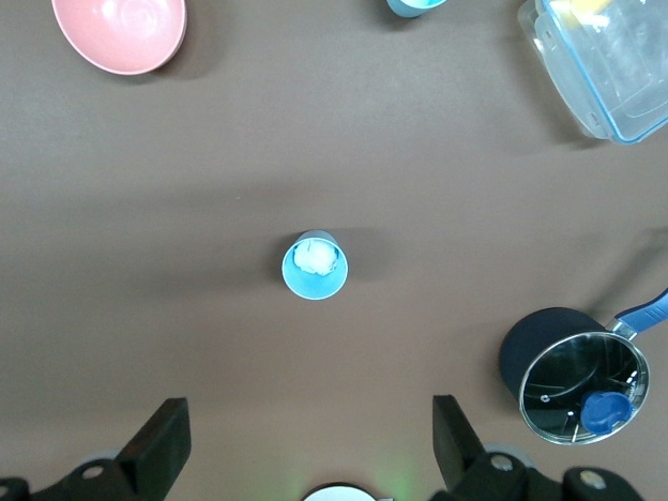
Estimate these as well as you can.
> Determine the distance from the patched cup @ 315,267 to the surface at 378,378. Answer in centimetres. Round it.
21 cm
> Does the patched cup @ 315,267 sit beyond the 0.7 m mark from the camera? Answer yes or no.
No
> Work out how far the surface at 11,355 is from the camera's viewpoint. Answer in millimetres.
It's 601 mm away.
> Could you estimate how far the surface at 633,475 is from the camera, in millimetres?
The surface at 633,475 sits about 677 mm away.
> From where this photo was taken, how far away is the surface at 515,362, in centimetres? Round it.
The surface at 515,362 sits about 56 cm away.
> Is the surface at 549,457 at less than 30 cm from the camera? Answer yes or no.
No
